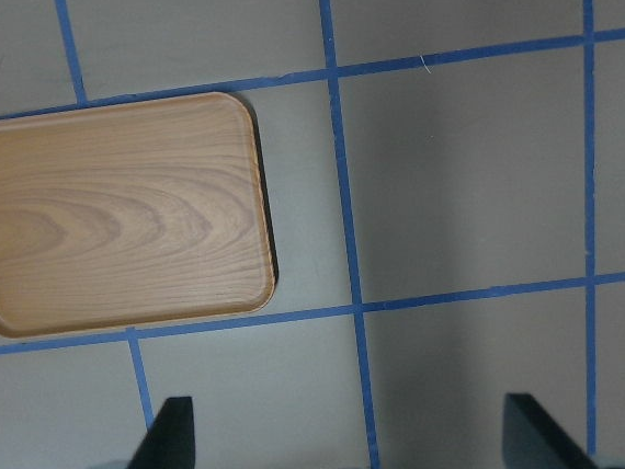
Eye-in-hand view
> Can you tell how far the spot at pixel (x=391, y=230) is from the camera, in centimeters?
The depth is 51.3 centimeters.
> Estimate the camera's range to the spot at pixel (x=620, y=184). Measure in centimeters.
It's roughly 50.3 centimeters from the lens.
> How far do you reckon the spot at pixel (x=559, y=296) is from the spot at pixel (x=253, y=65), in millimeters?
Close to 388 millimeters.
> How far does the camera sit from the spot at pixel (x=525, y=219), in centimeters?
I'd estimate 51.1 centimeters.
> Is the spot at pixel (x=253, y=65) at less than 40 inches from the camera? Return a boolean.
True
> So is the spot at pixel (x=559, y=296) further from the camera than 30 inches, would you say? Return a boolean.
False
